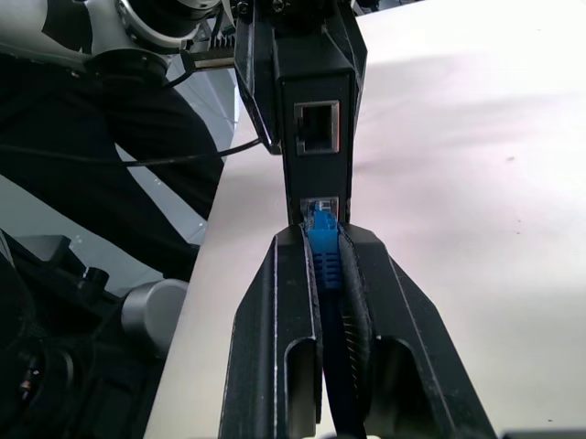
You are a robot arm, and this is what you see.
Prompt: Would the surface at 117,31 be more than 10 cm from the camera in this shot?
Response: Yes

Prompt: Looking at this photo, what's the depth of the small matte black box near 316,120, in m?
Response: Approx. 0.100 m

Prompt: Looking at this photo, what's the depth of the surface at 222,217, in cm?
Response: Approx. 31.5 cm

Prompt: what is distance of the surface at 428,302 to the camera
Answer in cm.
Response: Approx. 6.7 cm

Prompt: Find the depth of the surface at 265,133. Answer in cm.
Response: Approx. 11.1 cm

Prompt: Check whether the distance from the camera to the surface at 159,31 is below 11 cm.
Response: No

